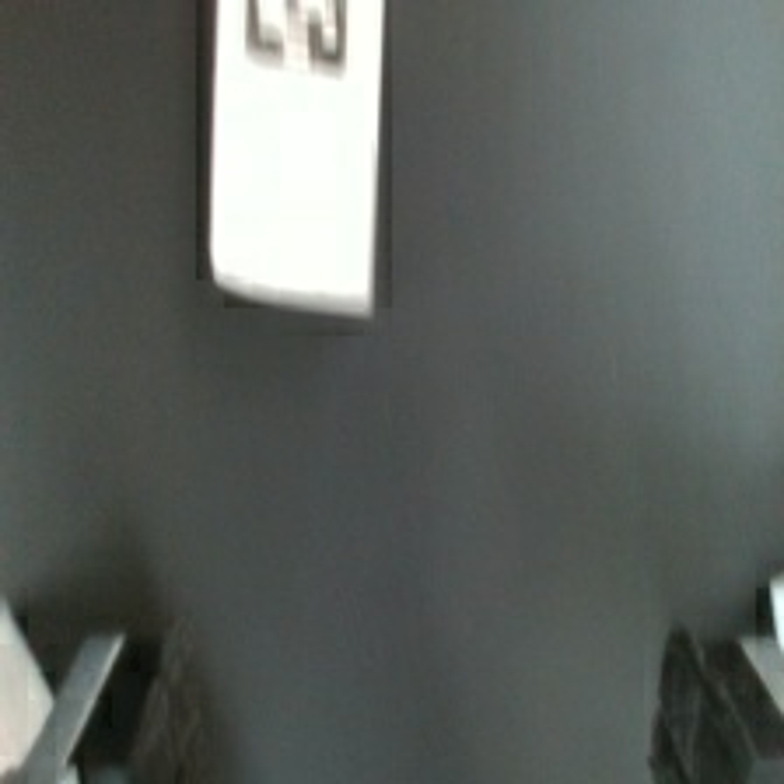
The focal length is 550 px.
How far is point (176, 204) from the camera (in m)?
0.138
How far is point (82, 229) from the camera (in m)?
0.139
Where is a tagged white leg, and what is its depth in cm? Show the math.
Pixel: (292, 159)
Edge pixels: (208, 154), (379, 159)
Size in the image = √((379 − 208)² + (159 − 154)²) = 171 px
Real size ≈ 3.3 cm
Distance from the camera = focal length × real size / size in the image = 550 × 3.3 / 171 = 10.6 cm
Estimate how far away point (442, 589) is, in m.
0.139
